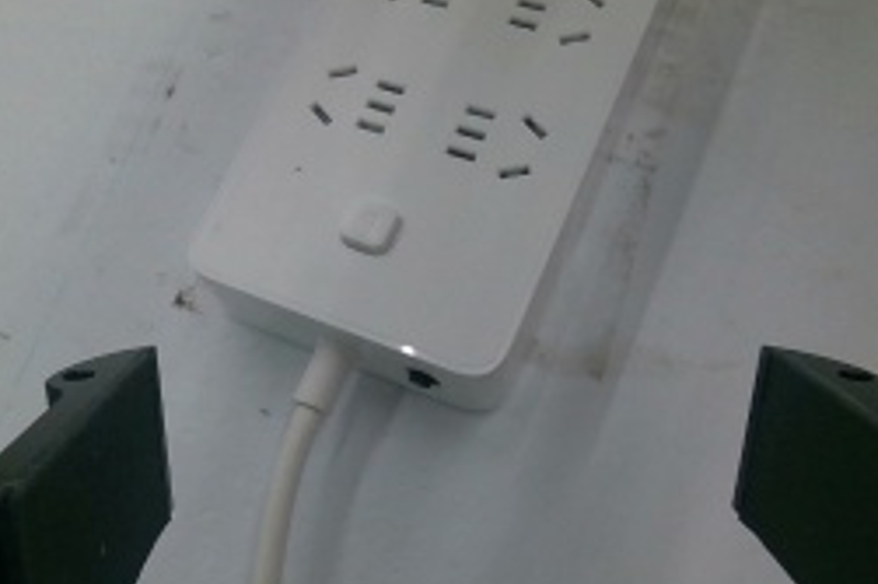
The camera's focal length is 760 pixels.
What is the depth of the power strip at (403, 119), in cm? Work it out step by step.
Physical size ~ 8.5 cm
Opposite edges: (292, 74), (586, 194)
Size in pixels = sqrt((586 - 292)**2 + (194 - 74)**2) = 318 px
Distance from the camera = focal length * physical size / size in pixels = 760 * 8.5 / 318 = 20.3 cm
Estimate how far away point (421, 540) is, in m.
0.191
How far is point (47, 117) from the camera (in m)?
0.251
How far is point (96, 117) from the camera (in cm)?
24.8
